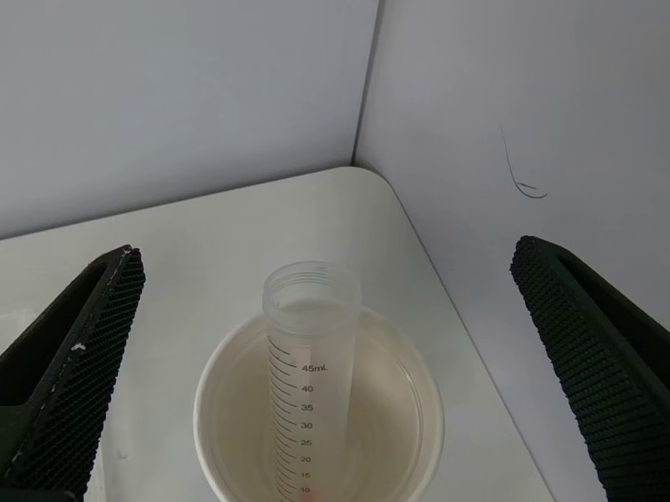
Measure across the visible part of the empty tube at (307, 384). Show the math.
True size ≈ 2.7 cm
Endpoints: (269, 384), (350, 384)
Size in the image = 350 - 269 = 81 px
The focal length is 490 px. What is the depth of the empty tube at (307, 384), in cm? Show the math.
Distance from the camera = focal length · true size / size in the image = 490 · 2.7 / 81 = 16.3 cm
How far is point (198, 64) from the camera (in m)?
0.25
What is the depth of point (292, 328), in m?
0.17
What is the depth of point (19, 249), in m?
0.29
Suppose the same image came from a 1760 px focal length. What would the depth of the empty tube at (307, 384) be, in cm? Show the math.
Distance from the camera = focal length · true size / size in the image = 1760 · 2.7 / 81 = 58.7 cm
